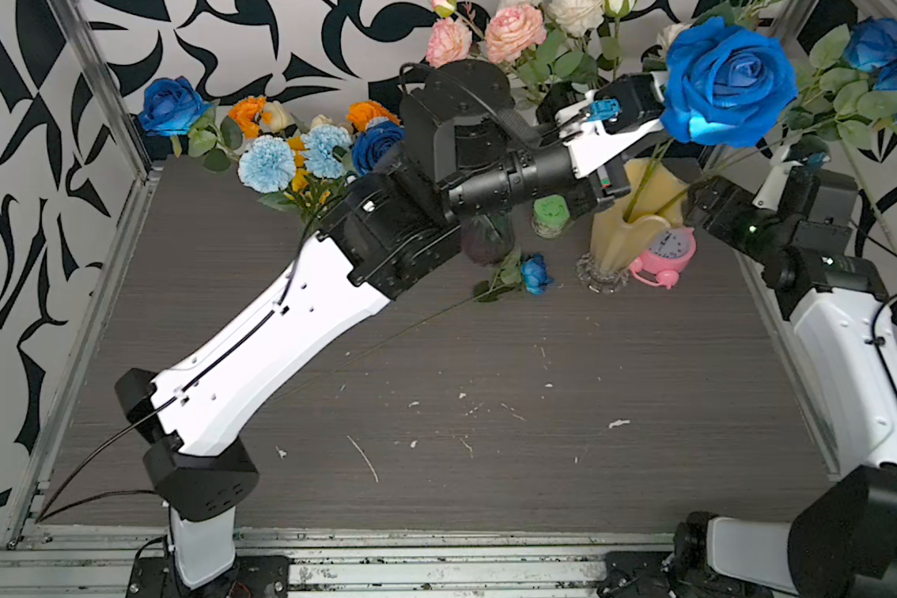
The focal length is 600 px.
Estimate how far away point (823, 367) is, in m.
0.522
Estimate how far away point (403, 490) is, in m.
0.839
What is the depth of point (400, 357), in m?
0.946
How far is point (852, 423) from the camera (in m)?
0.469
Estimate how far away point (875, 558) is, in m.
0.415
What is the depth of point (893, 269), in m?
0.781
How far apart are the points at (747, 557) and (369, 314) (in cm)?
46.9
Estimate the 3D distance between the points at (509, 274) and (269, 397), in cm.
63.5
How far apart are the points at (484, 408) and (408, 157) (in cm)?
59.0
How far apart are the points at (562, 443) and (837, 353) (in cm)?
44.9
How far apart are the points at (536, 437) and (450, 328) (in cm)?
21.6
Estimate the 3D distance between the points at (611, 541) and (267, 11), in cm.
96.4
